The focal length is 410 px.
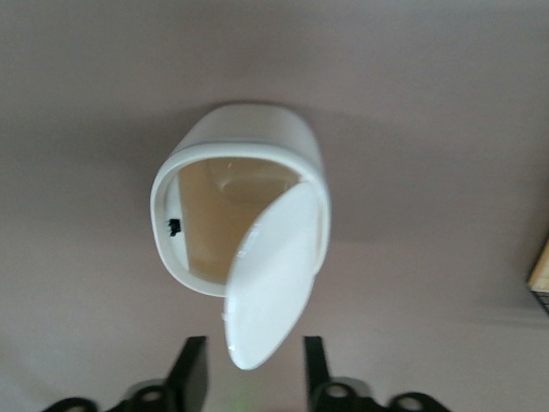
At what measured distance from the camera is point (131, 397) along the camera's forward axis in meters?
0.11

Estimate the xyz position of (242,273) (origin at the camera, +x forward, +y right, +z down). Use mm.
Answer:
(230, -17, 37)

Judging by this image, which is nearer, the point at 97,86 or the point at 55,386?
the point at 97,86

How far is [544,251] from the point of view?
0.45 meters

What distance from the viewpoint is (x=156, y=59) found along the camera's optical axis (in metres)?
0.38

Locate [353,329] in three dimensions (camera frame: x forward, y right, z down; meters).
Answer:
(0.535, 0.103, 0.161)

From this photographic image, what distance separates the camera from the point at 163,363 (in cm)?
58.7

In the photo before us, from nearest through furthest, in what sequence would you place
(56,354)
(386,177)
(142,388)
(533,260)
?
(142,388) → (386,177) → (533,260) → (56,354)

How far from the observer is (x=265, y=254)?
0.823ft

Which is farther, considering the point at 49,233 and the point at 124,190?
the point at 49,233

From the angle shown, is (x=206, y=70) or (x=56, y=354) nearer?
(x=206, y=70)

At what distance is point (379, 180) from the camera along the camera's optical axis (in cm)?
43.0

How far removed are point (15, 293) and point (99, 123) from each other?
0.914ft

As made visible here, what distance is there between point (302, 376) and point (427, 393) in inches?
7.16

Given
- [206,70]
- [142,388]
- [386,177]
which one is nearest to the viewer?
[142,388]

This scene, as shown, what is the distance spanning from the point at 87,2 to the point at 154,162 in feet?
0.51

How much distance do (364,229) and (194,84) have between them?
23.5 centimetres

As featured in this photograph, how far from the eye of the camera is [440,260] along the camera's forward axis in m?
0.47

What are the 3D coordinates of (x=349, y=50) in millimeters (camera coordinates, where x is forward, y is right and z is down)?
(370, 67, -140)

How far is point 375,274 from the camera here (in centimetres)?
48.9

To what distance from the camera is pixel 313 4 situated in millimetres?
353

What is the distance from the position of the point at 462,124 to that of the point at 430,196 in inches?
3.20

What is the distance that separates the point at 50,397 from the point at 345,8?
0.68m
